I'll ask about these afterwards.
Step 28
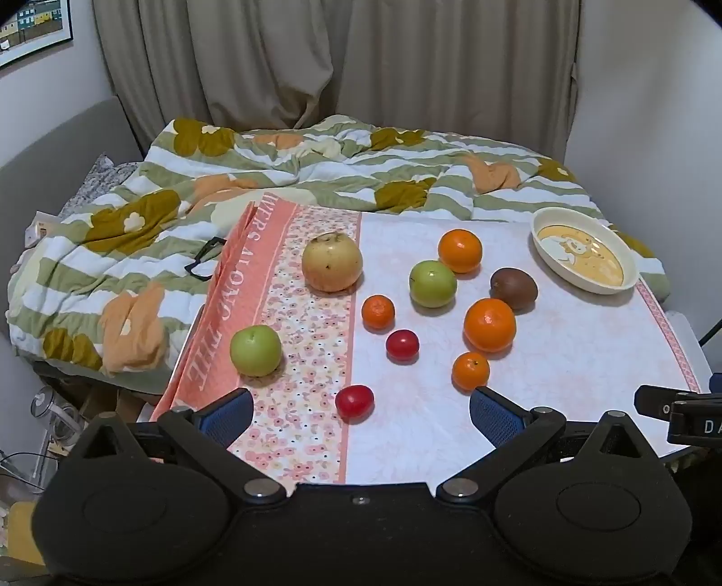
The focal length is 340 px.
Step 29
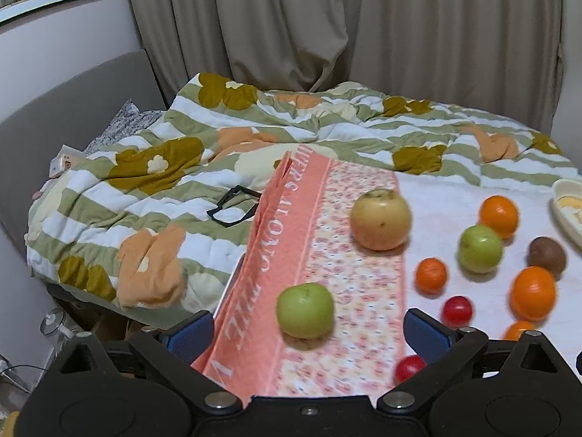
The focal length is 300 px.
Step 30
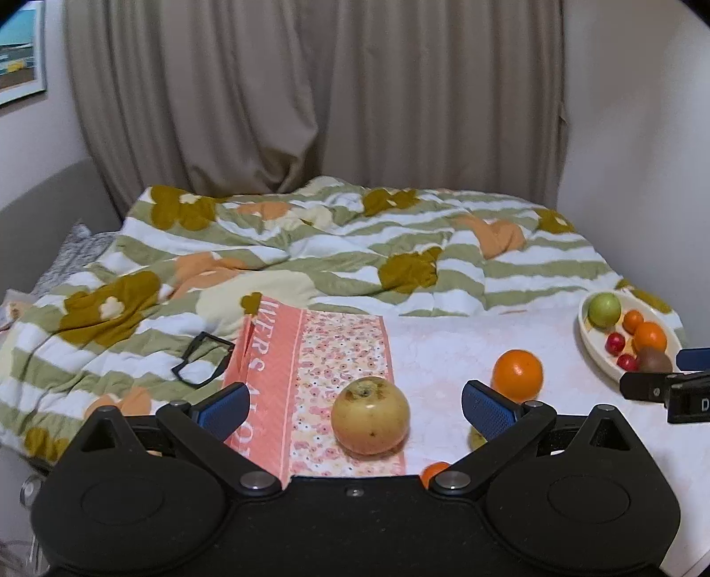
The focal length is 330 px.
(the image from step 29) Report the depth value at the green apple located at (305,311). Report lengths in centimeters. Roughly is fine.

25 centimeters

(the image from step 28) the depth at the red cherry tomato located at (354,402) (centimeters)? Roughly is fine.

29 centimeters

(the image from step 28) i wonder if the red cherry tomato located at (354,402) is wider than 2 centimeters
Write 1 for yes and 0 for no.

1

